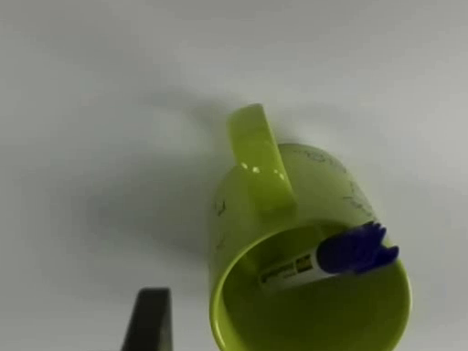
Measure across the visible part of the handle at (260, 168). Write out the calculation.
Physical span ≈ 4.8 cm
Opposite edges: (240, 109), (276, 211)
Apparent span = sqrt((276 - 240)^2 + (211 - 109)^2) = 108 px
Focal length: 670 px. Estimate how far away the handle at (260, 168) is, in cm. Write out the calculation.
Distance from the camera = focal length * physical span / apparent span = 670 * 4.8 / 108 = 29.8 cm
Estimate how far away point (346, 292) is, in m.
0.337
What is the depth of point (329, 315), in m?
0.338
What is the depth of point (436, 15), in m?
0.327
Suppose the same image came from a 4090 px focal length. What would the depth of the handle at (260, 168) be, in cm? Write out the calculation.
Distance from the camera = focal length * physical span / apparent span = 4090 * 4.8 / 108 = 181.8 cm
